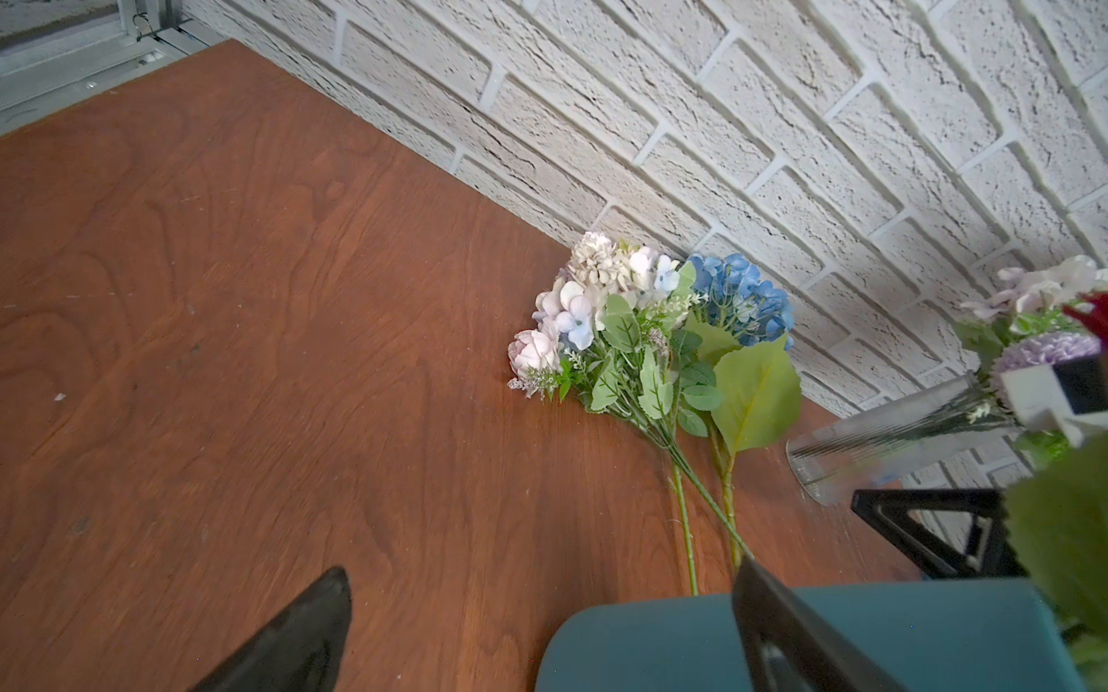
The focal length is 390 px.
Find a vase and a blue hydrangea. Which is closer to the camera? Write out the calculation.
Vase: pixel (909, 433), depth ≈ 42.3 cm
Blue hydrangea: pixel (748, 306), depth ≈ 47.3 cm
Comparison: 42.3 < 47.3
Closer to the camera: vase
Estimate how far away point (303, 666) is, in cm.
7.5
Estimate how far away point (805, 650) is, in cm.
6.8
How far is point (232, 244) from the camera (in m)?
0.27
